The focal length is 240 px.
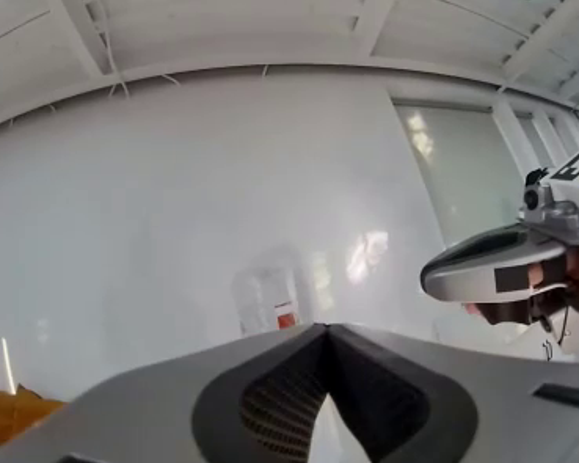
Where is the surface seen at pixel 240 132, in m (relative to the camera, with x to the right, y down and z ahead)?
(-0.310, -0.608, 1.385)

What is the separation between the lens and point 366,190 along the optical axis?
1360mm

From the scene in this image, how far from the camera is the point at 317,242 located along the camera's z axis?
1.26 meters

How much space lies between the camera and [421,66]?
1561 millimetres

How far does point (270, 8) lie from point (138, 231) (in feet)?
5.16

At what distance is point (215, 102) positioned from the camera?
4.687ft

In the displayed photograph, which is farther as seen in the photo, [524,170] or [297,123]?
[524,170]

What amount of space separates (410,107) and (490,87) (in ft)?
4.32

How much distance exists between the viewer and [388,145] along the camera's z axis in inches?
57.65

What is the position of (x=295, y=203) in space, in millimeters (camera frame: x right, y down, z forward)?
(34, -156, 1303)

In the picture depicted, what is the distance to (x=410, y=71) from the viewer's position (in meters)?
1.70

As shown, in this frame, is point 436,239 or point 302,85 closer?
point 436,239

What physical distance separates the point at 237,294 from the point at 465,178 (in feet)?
6.24

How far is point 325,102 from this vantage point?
150.5cm

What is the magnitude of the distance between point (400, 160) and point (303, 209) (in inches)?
30.42

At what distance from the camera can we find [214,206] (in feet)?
4.14

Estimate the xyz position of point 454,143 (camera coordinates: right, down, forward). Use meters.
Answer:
(1.442, -0.756, 1.703)

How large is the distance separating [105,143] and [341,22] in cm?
181.5

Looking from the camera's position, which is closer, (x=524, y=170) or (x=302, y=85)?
(x=302, y=85)

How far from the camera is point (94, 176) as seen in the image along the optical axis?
1.24 meters

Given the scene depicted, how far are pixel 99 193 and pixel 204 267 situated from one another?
31.79 inches
